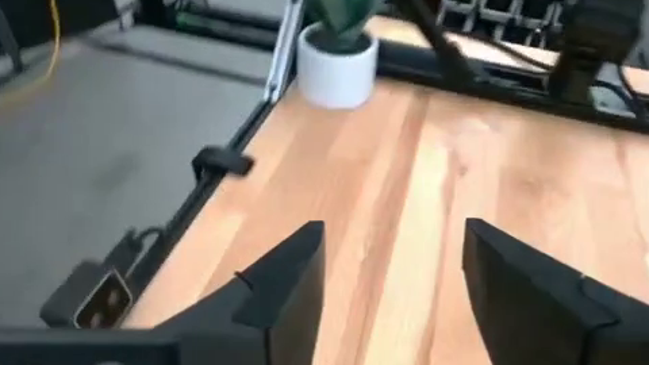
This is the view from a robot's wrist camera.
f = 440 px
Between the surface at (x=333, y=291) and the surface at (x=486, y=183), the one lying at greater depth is the surface at (x=486, y=183).
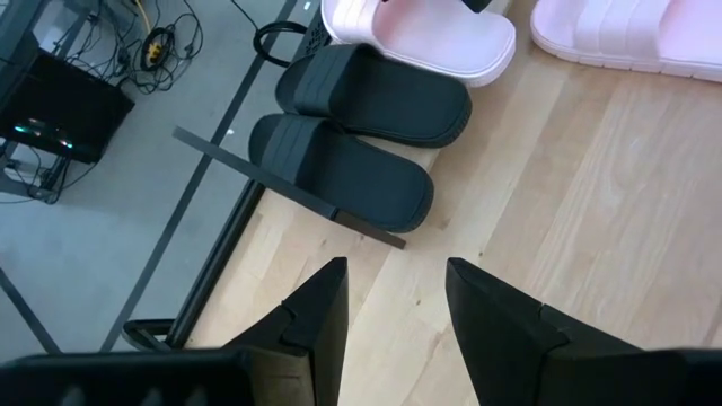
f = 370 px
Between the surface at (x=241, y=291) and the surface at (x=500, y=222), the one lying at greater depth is the surface at (x=241, y=291).
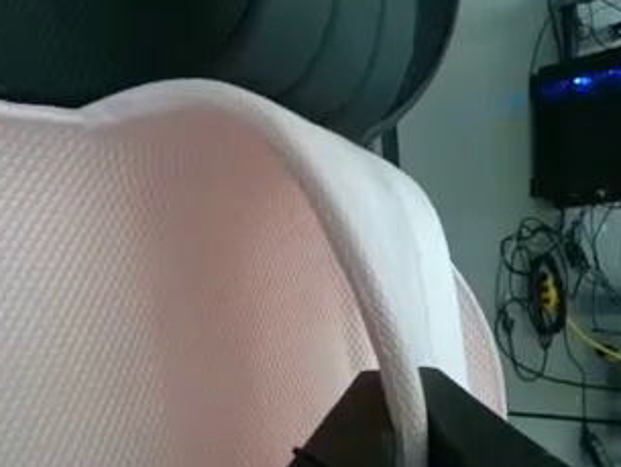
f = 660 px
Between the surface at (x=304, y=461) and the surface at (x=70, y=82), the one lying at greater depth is the surface at (x=70, y=82).
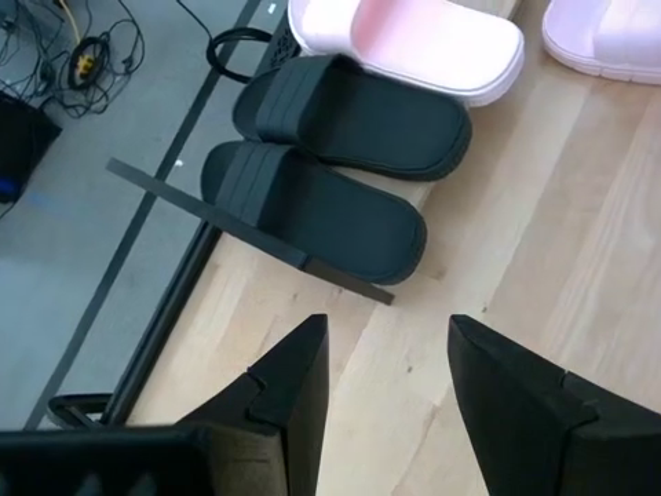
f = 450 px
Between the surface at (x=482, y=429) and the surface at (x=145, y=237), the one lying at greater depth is the surface at (x=145, y=237).
